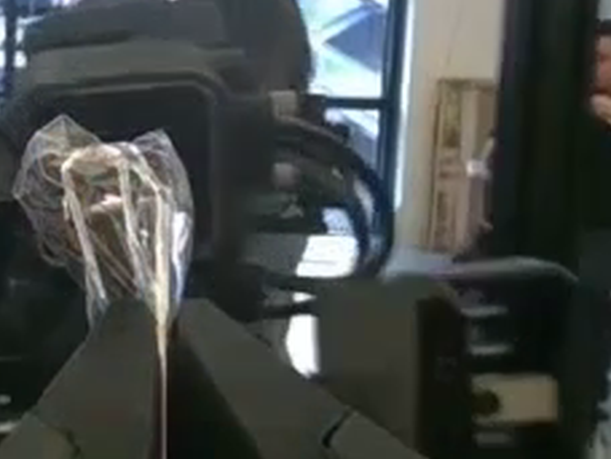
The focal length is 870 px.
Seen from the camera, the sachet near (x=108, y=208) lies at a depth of 11.2 centimeters.
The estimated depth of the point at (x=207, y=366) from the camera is 8.5 centimeters.
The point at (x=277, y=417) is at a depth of 7.5 centimeters.
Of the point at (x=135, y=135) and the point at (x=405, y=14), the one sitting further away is the point at (x=405, y=14).
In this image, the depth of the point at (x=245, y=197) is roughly 20.8 centimeters.
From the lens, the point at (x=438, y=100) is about 444.5 centimeters away.
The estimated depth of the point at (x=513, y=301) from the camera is 20.5 centimeters.
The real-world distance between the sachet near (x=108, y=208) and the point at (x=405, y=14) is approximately 427.0 centimeters.
